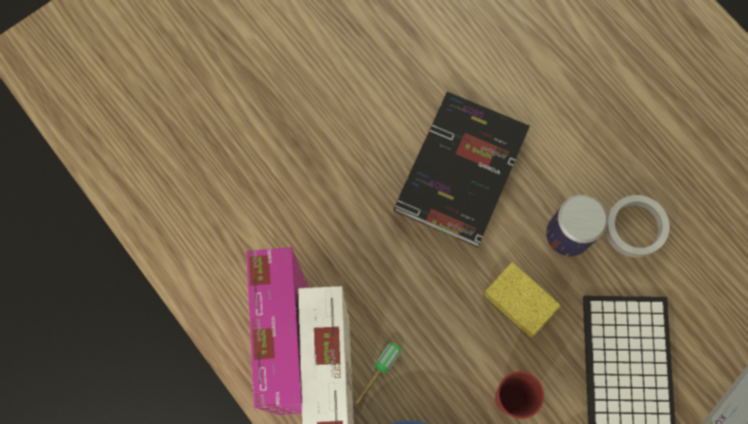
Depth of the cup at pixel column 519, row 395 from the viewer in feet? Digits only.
4.6
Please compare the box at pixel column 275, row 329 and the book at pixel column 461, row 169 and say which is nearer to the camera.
box
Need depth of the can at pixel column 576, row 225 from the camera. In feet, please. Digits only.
4.4
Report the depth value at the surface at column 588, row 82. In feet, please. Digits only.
5.0
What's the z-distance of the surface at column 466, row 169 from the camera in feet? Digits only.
4.8
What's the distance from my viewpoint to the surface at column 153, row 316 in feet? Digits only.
6.7
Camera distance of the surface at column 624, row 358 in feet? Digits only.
4.6
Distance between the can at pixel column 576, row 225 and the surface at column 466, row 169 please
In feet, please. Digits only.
0.7
